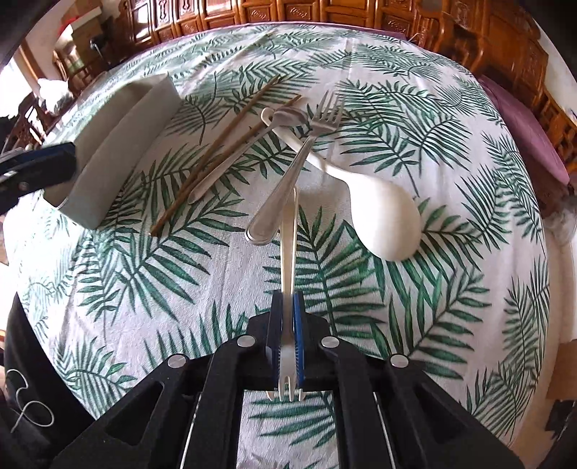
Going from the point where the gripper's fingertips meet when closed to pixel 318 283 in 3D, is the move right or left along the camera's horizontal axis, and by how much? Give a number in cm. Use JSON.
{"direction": "right", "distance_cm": 1.9}

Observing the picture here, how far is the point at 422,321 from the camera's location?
0.399 feet

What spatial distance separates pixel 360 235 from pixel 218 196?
110 mm

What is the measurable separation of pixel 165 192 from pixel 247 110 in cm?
12.2

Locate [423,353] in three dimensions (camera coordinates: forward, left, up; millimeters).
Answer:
(114, -90, -72)

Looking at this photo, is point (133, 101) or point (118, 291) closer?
point (118, 291)

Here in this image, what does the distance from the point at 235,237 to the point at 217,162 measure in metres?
0.076

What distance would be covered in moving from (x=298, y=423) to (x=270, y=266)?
106 mm

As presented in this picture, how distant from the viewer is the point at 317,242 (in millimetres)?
147

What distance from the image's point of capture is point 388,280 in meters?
0.134

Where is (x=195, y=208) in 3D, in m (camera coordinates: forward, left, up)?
(0.165, 0.073, 0.028)

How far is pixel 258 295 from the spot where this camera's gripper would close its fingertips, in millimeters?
21

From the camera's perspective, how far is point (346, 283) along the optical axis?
0.136m

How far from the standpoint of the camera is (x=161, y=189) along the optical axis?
0.580 feet

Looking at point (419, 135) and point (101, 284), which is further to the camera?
point (419, 135)

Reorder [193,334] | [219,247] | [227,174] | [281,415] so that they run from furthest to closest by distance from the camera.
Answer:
[227,174] > [219,247] > [193,334] > [281,415]

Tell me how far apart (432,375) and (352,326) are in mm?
72

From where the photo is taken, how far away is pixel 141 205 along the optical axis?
17.3 cm

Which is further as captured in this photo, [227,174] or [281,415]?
[227,174]

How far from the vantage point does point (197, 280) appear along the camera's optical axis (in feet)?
0.472

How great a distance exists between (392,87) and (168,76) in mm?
282

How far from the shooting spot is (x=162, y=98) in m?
0.188

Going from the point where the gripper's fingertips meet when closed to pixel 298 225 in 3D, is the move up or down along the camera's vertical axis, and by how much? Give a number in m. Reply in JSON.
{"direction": "up", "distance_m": 0.049}

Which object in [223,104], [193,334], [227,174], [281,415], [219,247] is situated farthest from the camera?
[223,104]

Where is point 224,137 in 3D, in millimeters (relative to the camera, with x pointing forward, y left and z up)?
(192, 61, 103)

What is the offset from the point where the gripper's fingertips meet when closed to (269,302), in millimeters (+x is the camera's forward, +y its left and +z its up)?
(6, 12, 0)

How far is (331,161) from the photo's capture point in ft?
0.561
